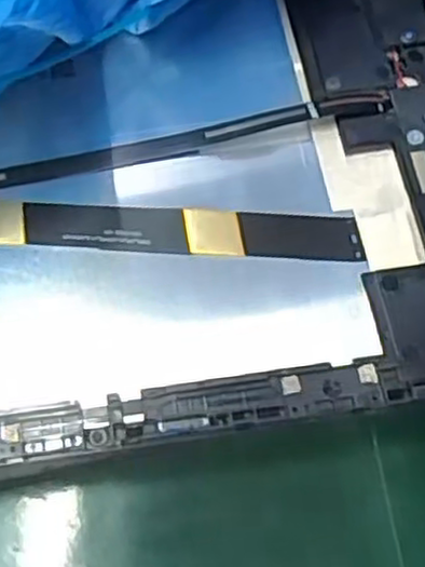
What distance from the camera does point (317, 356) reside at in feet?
0.67

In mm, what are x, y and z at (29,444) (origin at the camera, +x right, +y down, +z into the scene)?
(-47, 42, 189)

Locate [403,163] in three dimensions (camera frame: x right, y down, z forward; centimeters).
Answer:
(5.5, -3.5, 22.6)

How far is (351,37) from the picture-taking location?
242 mm

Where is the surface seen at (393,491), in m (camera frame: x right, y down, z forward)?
(0.050, 0.058, 0.217)

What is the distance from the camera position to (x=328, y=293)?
212 mm

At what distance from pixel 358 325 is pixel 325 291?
13 mm

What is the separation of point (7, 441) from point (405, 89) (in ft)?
0.51

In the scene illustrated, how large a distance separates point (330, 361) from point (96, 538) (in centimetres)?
8.1

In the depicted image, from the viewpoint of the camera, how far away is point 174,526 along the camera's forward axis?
0.21 metres

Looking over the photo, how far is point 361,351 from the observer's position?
0.673 ft

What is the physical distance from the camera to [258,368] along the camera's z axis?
7.97 inches

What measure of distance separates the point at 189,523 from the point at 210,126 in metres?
0.12

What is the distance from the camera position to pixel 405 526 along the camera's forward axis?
8.49 inches

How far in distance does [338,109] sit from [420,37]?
4.0cm

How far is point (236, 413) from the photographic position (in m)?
0.20

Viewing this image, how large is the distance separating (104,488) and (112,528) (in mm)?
11

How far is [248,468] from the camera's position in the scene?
0.22 m
